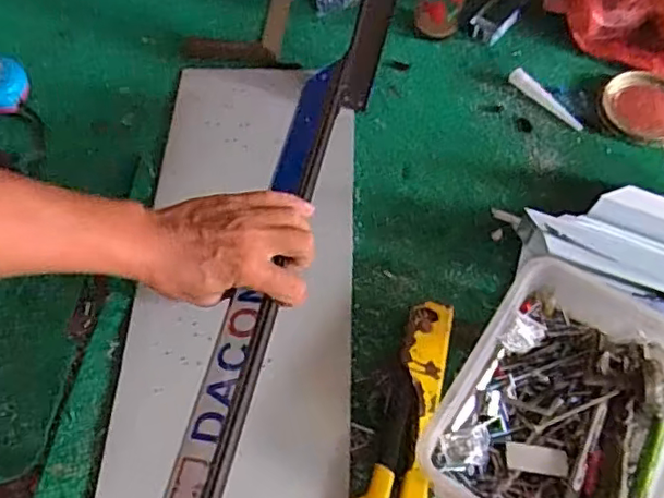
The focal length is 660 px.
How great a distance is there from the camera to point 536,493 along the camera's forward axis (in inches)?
19.91

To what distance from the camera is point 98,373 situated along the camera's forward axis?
57.3cm

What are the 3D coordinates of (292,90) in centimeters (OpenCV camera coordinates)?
(-4.4, -17.5, 72.9)

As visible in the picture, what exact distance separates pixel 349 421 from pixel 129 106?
1.400ft

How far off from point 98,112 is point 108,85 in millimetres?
40

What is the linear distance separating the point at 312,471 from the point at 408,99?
419mm

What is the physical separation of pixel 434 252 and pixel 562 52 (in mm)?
316

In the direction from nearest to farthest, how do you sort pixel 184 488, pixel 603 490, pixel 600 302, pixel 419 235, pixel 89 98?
pixel 184 488, pixel 603 490, pixel 600 302, pixel 419 235, pixel 89 98

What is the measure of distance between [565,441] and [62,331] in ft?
1.43

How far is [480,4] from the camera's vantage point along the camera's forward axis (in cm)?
79.5

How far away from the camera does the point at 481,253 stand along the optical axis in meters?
0.64

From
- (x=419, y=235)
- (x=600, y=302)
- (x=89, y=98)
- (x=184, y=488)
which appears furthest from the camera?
(x=89, y=98)

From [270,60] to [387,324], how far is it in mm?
355

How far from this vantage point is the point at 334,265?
2.012 ft

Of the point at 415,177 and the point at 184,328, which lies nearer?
the point at 184,328

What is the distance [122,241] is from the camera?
449mm

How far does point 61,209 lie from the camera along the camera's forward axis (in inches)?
16.42

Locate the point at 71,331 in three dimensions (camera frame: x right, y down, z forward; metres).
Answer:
(-0.234, 0.074, 0.589)

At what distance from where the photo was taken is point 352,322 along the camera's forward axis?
597 mm

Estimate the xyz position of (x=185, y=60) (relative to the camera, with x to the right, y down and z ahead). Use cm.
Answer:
(-17.0, -21.9, 76.0)

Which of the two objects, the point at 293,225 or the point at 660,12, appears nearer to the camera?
the point at 293,225

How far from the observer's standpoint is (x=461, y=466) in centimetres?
51.5

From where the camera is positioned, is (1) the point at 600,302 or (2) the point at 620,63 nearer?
(1) the point at 600,302
